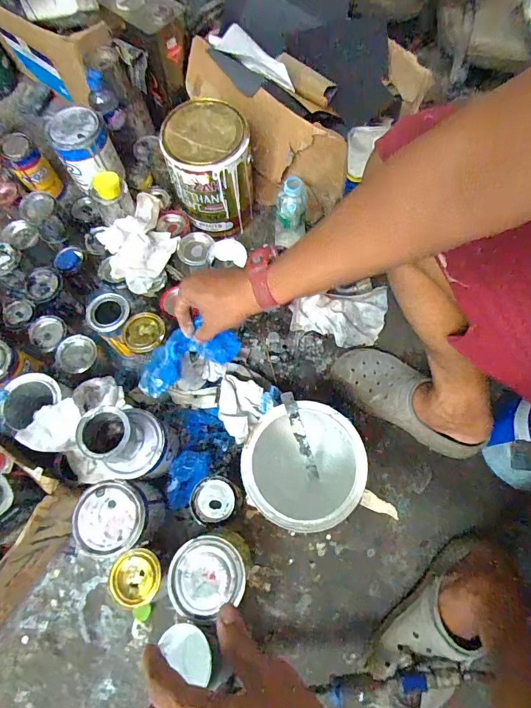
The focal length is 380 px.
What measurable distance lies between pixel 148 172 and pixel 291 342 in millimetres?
482

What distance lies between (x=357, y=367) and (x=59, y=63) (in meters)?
0.955

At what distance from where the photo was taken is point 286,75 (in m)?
0.763

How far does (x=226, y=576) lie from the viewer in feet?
1.715

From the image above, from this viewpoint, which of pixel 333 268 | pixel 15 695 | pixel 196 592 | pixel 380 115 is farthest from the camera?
pixel 380 115

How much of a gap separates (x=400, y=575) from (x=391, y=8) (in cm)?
113.5

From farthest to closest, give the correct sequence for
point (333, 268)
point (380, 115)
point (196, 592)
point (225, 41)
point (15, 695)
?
point (380, 115) → point (225, 41) → point (15, 695) → point (196, 592) → point (333, 268)

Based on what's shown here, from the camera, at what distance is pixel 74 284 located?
766mm

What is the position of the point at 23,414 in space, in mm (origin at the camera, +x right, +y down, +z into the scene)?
(-412, 102, 652)

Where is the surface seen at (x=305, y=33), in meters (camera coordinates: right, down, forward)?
(0.093, -0.750, 0.897)

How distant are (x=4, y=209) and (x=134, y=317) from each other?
1.490ft

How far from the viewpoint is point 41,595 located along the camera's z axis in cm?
63.6

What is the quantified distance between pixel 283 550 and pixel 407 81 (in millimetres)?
973

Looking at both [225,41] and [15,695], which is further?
[225,41]

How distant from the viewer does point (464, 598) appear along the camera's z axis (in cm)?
53.8

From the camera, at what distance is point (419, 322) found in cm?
50.3

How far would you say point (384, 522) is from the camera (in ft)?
2.180

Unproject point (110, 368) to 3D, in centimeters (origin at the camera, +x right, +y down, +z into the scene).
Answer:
(-30.3, 2.9, 74.8)

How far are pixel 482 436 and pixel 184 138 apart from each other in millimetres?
724

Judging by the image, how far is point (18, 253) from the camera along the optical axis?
0.747 meters

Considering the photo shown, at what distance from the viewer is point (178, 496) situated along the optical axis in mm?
652

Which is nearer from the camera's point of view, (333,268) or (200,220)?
(333,268)
